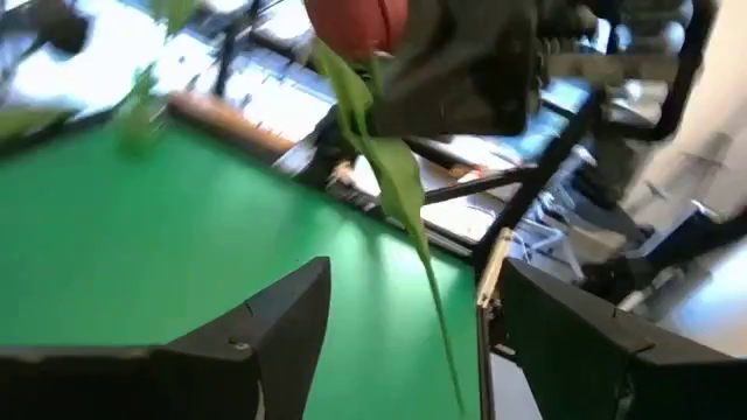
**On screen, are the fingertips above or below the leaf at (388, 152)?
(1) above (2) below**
(2)

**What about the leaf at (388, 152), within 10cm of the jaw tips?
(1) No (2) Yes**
(2)

